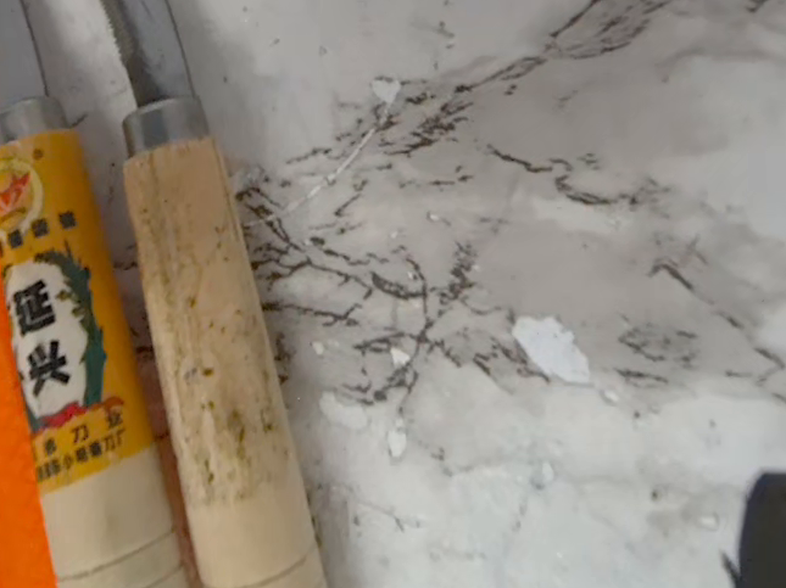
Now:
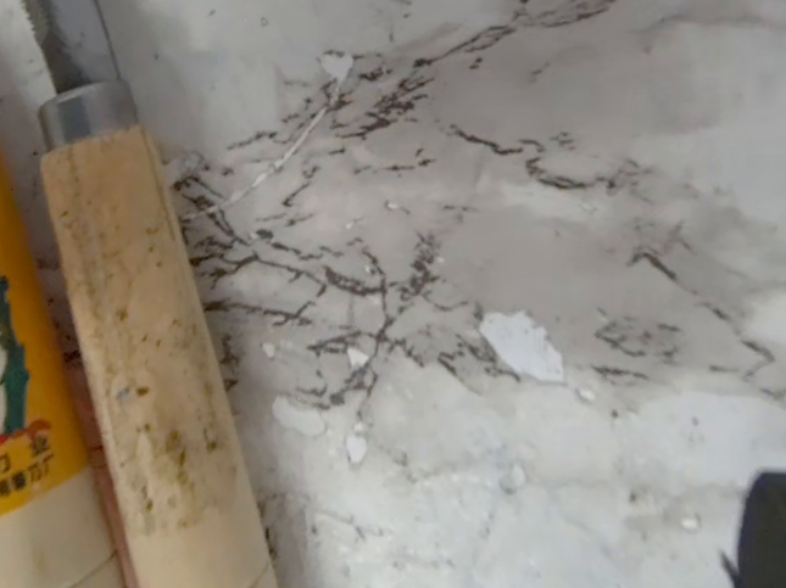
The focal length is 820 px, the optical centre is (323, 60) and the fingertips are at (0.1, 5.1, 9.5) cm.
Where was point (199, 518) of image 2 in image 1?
[254, 491]
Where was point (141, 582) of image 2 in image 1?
[199, 551]
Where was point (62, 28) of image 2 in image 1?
[145, 50]
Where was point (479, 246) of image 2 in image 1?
[512, 256]
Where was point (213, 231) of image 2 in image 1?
[271, 238]
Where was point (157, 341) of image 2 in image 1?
[222, 327]
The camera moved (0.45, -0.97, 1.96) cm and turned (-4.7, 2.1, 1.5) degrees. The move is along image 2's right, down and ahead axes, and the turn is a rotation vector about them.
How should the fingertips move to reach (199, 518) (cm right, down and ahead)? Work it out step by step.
Match in image 1: (254, 491)
Lens distortion: small
Without the rotation = (254, 491) rotated by (4.7, -2.1, -1.5) degrees = (237, 412)
Shift in y = 412 − 518 = -106 px
Pixels from centre = 412 − 60 = 352 px
Depth = (focal length × move down − pixels from centre × move ahead) ÷ shift = (820 × (-0.97) − 352 × 1.96) ÷ (-106) = (-795.4 − 689.92) ÷ (-106) = -1485.32 ÷ (-106) = 14.0 cm
Right of the camera ≈ -2.1 cm
Down from the camera ≈ 7.3 cm
Offset = (right, down, depth) − fingertips = (-2.1, 7.3, 14.0) − (0.1, 5.1, 9.5) = (-2.2, 2.2, 4.5) cm
Between the fingers? no
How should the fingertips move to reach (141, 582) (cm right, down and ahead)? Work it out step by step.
Match in image 1: (199, 551)
Lens distortion: small
Without the rotation = (199, 551) rotated by (4.7, -2.1, -1.5) degrees = (186, 469)
Shift in y = 469 − 582 = -113 px
Pixels from centre = 469 − 60 = 409 px
Depth = (focal length × move down − pixels from centre × move ahead) ÷ shift = (820 × (-0.97) − 409 × 1.96) ÷ (-113) = (-795.4 − 801.64) ÷ (-113) = -1597.04 ÷ (-113) = 14.1 cm
Right of the camera ≈ -3.2 cm
Down from the camera ≈ 8.4 cm
Offset = (right, down, depth) − fingertips = (-3.2, 8.4, 14.1) − (0.1, 5.1, 9.5) = (-3.3, 3.3, 4.6) cm
Between the fingers? no
